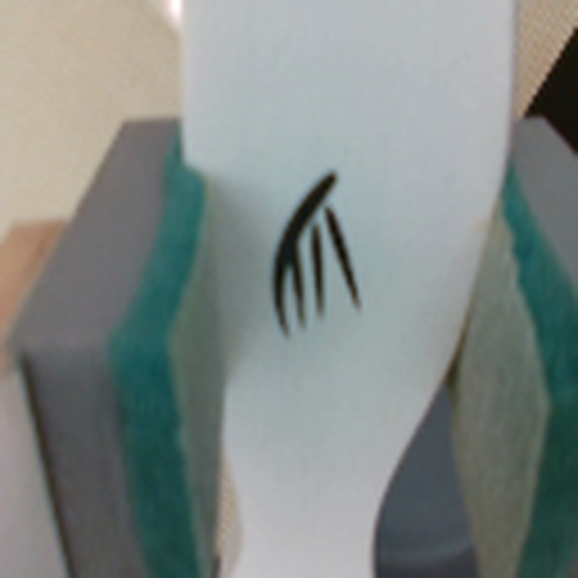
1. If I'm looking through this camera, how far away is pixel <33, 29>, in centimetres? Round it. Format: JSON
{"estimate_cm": 15}
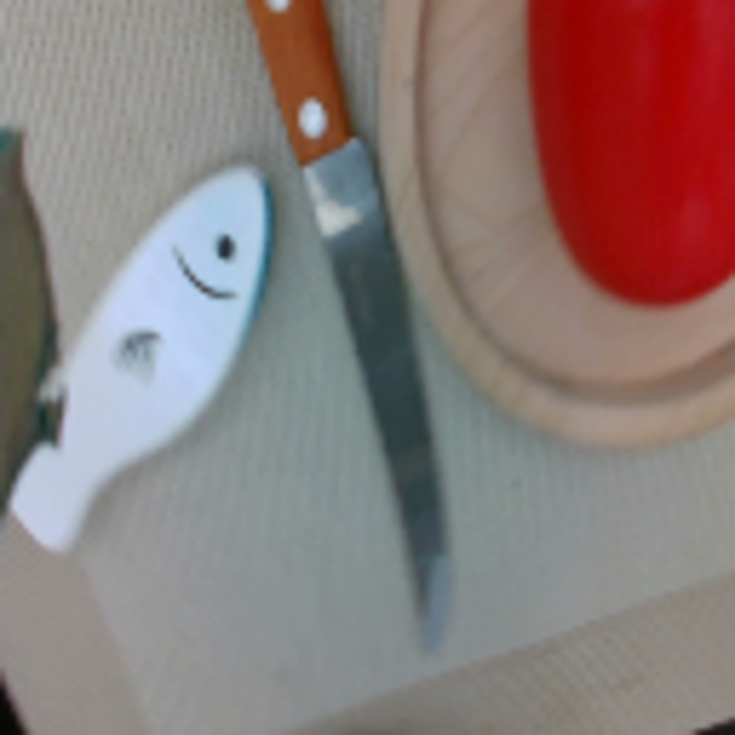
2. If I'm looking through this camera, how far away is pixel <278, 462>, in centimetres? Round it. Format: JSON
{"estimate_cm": 20}
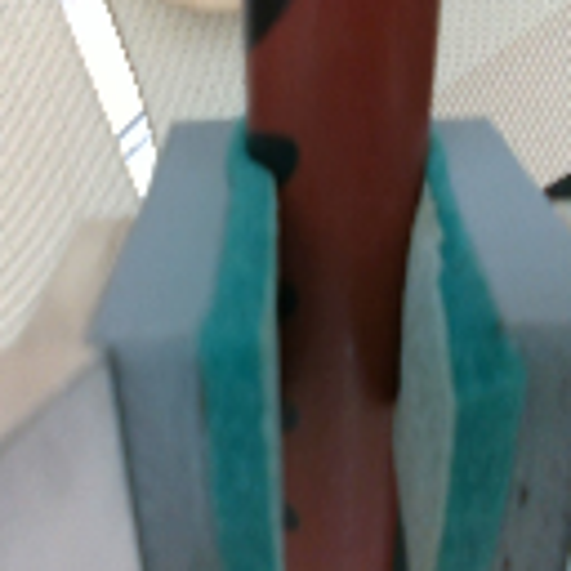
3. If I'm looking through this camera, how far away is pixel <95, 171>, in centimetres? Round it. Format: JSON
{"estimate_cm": 20}
